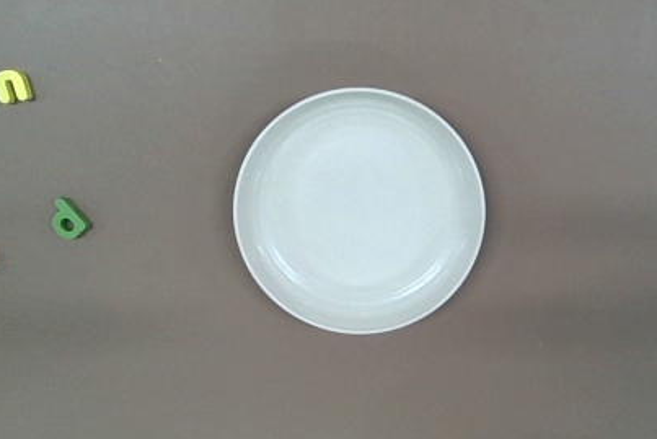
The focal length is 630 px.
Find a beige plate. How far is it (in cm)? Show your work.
Position in the image: (359, 211)
Endpoints: (232, 211), (486, 211)
Size in the image = 486 − 232 = 254 px
Physical size ≈ 20.0 cm
Depth = focal length × physical size ÷ size in the image = 630 × 20.0 ÷ 254 = 49.6 cm
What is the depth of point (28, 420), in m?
0.569
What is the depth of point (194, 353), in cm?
55.3
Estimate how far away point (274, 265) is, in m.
0.521
